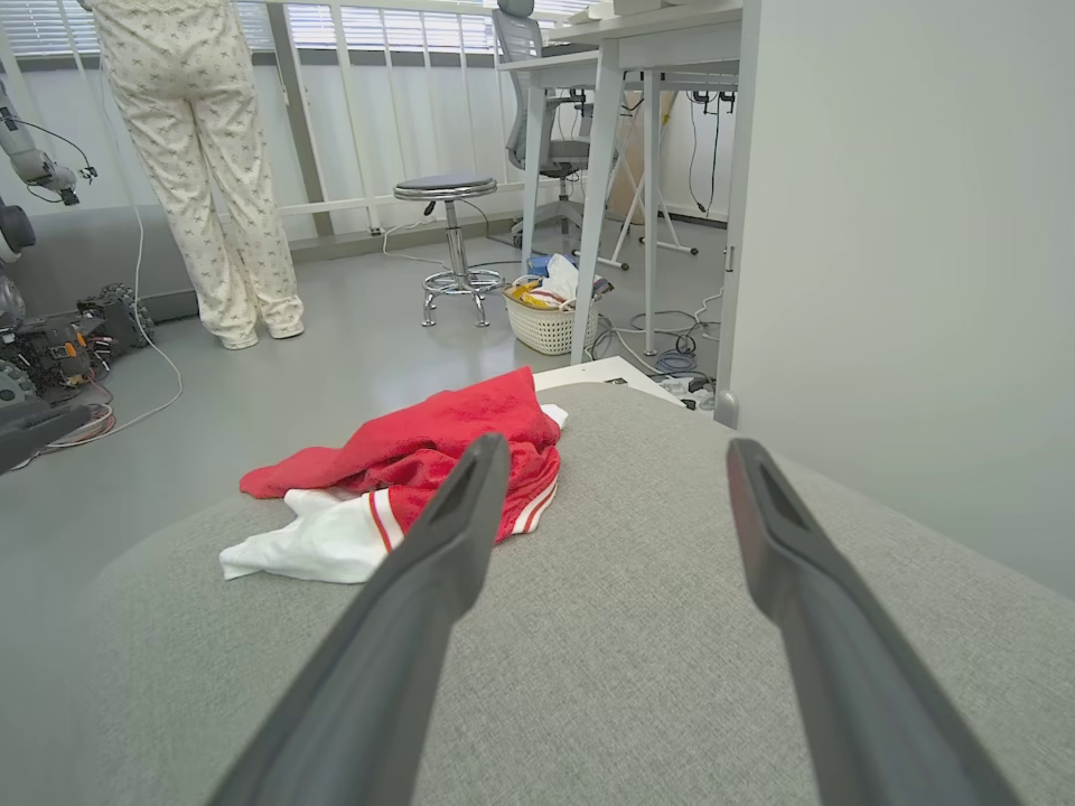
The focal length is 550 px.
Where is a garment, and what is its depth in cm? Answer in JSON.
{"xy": [173, 43], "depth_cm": 124.5}
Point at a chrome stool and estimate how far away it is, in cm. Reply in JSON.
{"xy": [446, 188], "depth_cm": 164.2}
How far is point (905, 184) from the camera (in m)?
0.51
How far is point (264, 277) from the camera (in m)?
1.69
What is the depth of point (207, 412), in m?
1.39
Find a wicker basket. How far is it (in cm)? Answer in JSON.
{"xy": [540, 326], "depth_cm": 152.2}
